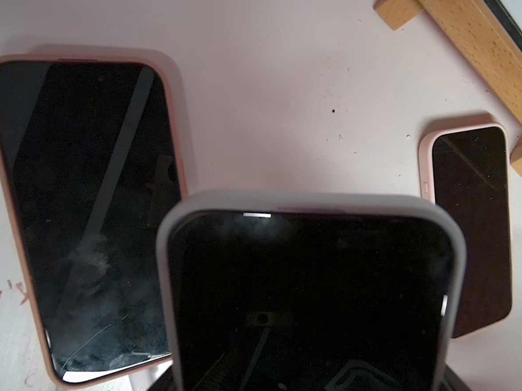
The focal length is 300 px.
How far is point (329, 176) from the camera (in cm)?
19.9
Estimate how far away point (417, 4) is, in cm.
18.1
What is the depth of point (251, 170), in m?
0.183
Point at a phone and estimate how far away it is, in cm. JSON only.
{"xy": [88, 161], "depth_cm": 14.5}
